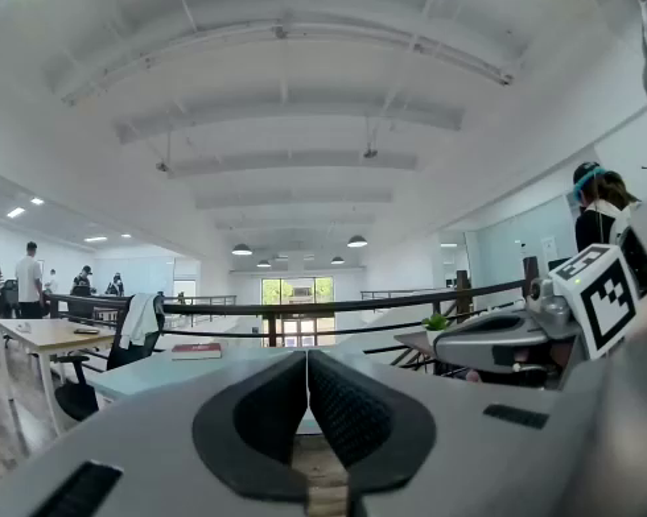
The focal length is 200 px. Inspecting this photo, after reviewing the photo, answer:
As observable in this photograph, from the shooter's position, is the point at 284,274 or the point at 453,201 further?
the point at 284,274

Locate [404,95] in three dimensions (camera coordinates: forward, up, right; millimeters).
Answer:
(2454, 2490, 1291)

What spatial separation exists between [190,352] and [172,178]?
14.581ft

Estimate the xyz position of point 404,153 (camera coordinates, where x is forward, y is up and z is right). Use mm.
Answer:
(4034, 2342, 1848)

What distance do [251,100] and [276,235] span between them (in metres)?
4.563

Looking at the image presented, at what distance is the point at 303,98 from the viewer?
2472mm

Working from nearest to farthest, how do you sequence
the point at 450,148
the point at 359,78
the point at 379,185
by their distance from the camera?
the point at 359,78
the point at 450,148
the point at 379,185

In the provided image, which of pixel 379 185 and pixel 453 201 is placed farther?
pixel 379 185

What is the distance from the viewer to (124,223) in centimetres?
256.1

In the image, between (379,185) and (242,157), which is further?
(379,185)

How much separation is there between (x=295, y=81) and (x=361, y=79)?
92.8cm

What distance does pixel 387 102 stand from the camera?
2508mm

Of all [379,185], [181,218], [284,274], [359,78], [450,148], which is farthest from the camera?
[284,274]

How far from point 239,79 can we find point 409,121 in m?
2.673

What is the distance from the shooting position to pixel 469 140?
2818mm

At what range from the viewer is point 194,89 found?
74.63 inches

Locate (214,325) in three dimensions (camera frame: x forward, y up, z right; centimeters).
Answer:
(564.9, -216.3, -346.5)

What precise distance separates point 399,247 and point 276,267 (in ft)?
13.027

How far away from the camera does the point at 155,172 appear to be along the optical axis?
3.153 metres

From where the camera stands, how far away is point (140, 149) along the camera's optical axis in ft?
8.128

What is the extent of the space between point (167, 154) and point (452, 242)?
704.4cm

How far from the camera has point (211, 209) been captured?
16.531 ft

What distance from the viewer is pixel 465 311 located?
3.267m
